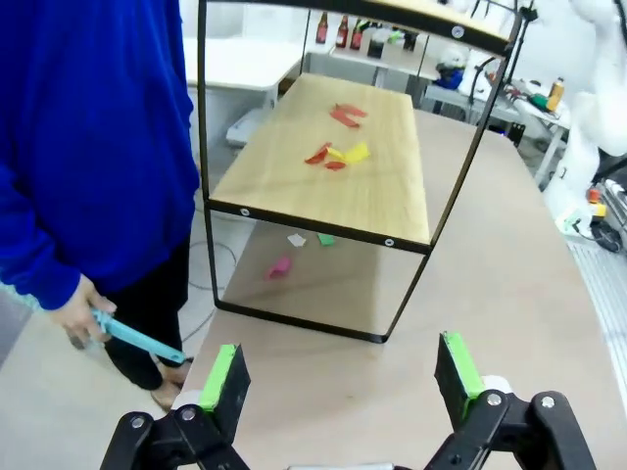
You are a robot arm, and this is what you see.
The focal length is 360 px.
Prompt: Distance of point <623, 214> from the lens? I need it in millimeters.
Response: 932 millimeters

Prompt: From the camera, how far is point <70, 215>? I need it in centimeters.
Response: 40.6 centimeters

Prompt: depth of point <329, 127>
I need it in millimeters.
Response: 427 millimeters

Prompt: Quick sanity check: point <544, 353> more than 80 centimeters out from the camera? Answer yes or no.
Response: No

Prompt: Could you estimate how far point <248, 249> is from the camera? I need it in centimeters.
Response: 48.5 centimeters

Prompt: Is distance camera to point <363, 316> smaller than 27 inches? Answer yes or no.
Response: Yes

